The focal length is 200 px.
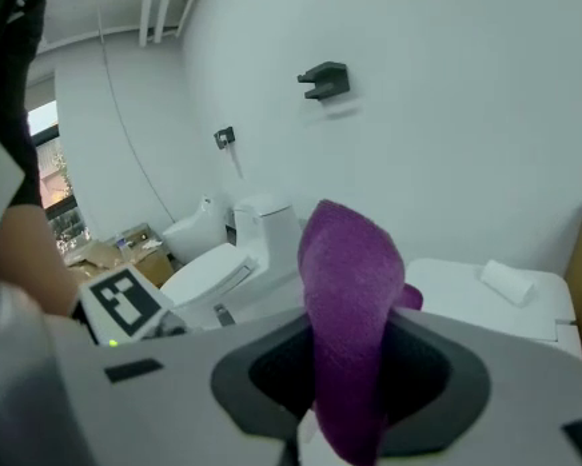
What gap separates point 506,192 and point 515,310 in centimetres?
32.1

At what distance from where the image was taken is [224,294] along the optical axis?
835 millimetres

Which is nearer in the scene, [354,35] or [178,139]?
[354,35]

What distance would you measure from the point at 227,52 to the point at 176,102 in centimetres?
123.5

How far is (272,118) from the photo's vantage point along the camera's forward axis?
0.997 meters

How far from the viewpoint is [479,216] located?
0.421m

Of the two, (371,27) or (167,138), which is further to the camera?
(167,138)

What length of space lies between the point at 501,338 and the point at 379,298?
0.175 ft

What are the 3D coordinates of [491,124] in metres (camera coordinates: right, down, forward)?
(0.485, -0.266, 0.292)

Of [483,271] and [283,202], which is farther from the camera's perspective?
[283,202]

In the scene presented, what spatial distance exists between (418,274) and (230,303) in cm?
73.5

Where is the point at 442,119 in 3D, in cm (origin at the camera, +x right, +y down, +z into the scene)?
(40.1, -31.1, 39.2)

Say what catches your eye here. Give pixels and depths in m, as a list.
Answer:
- lid (505,301): 0.255 m
- cloth (349,306): 0.084 m

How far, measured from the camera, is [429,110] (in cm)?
41.0

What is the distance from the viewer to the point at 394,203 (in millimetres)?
655

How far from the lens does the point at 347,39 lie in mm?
484

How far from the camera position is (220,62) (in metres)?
1.205

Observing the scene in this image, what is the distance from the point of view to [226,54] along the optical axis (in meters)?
1.108
